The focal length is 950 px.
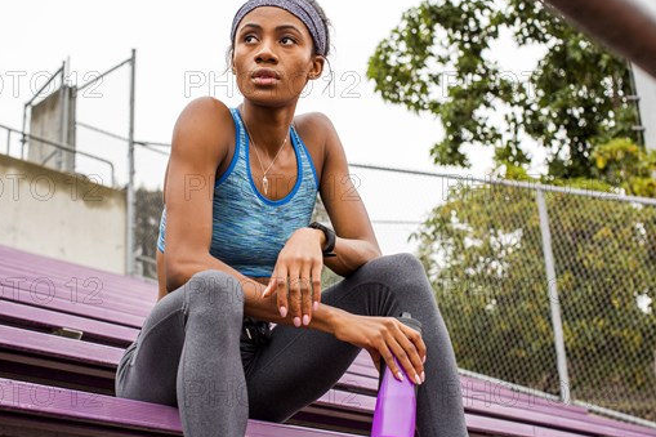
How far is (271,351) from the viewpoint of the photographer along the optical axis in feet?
6.05

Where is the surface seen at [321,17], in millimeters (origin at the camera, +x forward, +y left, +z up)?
(2065, 14, 436)

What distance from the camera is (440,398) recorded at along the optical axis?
66.5 inches

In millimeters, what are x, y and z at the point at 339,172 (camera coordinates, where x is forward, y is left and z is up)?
(2154, -26, 105)

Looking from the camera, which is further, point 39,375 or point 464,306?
point 464,306

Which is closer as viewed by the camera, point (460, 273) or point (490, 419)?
point (490, 419)

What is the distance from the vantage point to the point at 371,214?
4821mm

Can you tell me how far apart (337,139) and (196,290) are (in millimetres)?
766

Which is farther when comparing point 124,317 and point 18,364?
point 124,317

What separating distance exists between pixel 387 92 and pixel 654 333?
199 inches

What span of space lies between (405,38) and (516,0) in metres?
1.17

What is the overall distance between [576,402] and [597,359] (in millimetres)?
692

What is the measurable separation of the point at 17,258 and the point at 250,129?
3191mm

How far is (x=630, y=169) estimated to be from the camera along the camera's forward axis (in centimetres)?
668

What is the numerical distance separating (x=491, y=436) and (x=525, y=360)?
242 cm

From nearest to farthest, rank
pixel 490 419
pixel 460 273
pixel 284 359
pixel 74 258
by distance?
pixel 284 359
pixel 490 419
pixel 460 273
pixel 74 258

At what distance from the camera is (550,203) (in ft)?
17.4

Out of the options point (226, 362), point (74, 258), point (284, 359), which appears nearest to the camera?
point (226, 362)

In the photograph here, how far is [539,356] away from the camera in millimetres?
5041

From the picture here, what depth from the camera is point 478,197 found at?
5.24m

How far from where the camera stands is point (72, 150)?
697 centimetres

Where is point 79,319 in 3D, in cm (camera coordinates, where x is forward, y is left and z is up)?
(272, 71, -29)

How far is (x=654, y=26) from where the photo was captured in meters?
0.42
